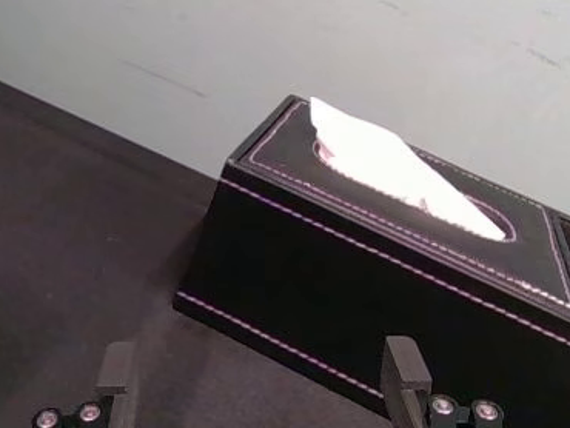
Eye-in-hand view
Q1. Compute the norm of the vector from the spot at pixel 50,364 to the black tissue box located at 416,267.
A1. roughly 0.169 m

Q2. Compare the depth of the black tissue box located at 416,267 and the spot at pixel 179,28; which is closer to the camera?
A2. the black tissue box located at 416,267

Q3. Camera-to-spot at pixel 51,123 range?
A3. roughly 0.435 m

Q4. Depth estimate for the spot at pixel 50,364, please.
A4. roughly 0.268 m

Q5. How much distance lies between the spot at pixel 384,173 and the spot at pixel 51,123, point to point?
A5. roughly 0.258 m

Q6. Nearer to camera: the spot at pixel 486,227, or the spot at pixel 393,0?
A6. the spot at pixel 486,227

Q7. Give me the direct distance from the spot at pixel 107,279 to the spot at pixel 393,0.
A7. roughly 0.431 m

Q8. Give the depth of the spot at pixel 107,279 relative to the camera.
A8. roughly 0.327 m

